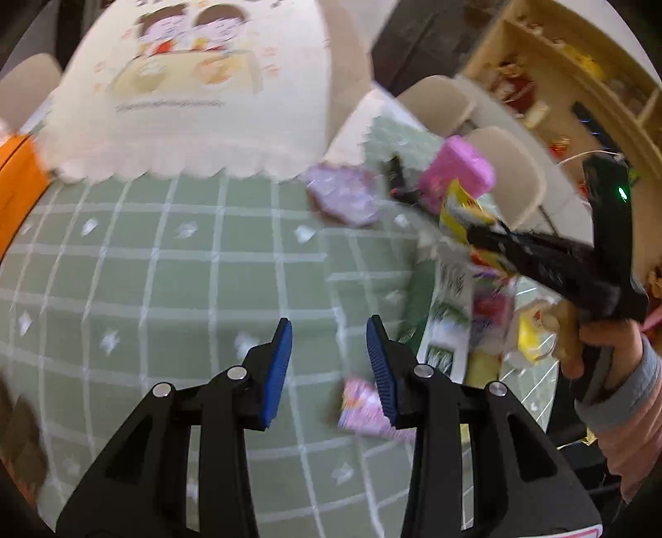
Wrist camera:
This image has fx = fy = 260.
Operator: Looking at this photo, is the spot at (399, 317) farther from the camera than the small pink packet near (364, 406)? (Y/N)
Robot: Y
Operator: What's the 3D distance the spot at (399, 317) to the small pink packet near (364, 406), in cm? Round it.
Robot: Roughly 9 centimetres in a straight line.
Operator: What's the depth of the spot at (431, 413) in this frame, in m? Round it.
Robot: About 0.06 metres from the camera.
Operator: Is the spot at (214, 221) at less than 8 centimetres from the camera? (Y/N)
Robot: N
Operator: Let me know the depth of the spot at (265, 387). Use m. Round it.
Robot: Approximately 0.07 metres.
